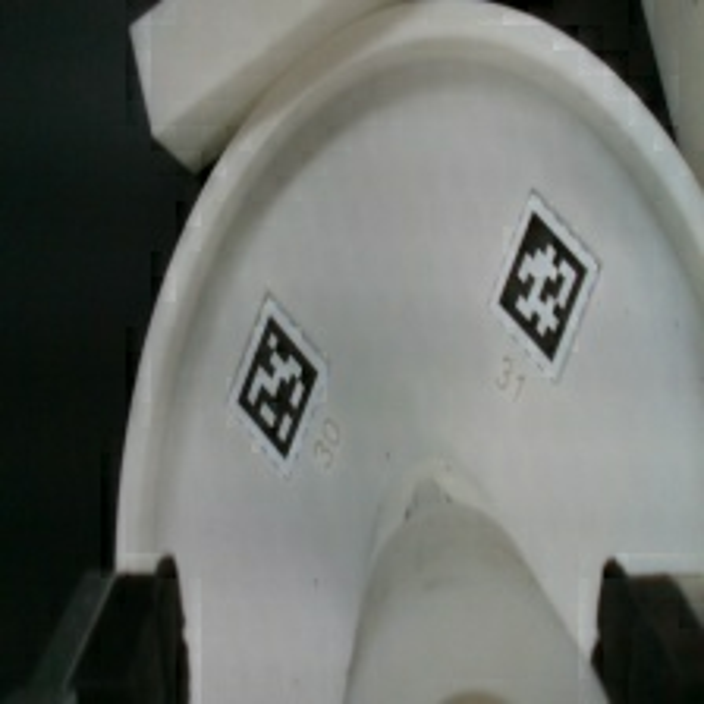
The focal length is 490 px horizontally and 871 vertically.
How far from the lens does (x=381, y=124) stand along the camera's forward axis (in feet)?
0.53

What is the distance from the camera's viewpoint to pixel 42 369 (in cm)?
18.0

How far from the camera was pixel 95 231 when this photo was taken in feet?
0.59

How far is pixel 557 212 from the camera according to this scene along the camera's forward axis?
157mm

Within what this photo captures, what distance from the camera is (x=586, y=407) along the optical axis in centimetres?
15.5

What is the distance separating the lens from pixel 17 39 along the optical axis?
18.3 cm

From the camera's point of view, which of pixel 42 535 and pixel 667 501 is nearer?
pixel 667 501

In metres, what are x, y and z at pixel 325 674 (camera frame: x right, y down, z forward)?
(-0.010, 0.061, 0.164)

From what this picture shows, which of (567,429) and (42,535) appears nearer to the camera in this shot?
(567,429)

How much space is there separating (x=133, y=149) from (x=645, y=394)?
176 mm

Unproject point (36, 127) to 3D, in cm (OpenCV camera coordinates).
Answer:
(-11.7, -4.5, 18.2)

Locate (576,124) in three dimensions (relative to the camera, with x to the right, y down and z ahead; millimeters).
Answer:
(68, -39, 155)

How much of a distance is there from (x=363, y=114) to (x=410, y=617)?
0.11m

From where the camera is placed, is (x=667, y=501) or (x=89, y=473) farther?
(x=89, y=473)

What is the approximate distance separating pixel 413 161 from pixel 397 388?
42mm

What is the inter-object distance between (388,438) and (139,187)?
10.1cm

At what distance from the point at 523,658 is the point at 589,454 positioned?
0.333ft

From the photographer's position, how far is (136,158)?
17.8 centimetres

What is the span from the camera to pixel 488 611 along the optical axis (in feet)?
0.23

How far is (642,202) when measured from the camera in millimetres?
153
